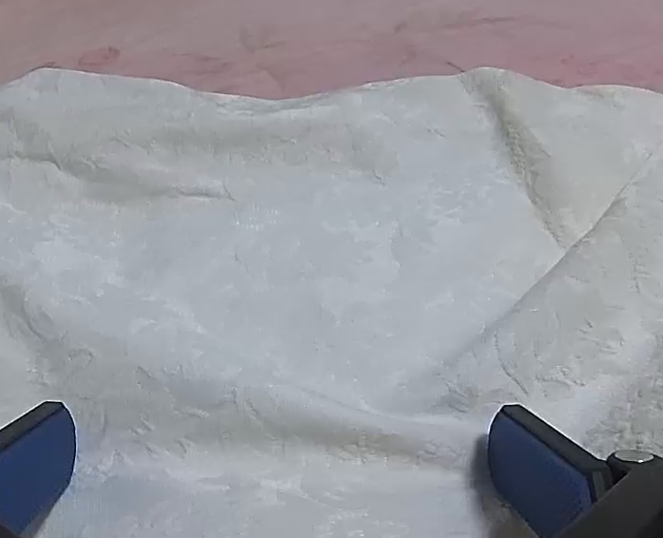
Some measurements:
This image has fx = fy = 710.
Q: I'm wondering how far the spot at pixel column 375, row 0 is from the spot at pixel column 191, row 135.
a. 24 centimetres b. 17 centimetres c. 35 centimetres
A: a.
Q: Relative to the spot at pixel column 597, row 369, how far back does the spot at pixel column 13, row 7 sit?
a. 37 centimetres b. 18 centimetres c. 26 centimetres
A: c.
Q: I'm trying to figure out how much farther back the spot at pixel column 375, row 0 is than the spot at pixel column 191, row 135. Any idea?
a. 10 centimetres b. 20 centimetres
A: b.
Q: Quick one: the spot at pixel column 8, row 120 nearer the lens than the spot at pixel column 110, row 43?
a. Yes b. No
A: a.
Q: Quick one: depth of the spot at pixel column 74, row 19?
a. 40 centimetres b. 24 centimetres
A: a.
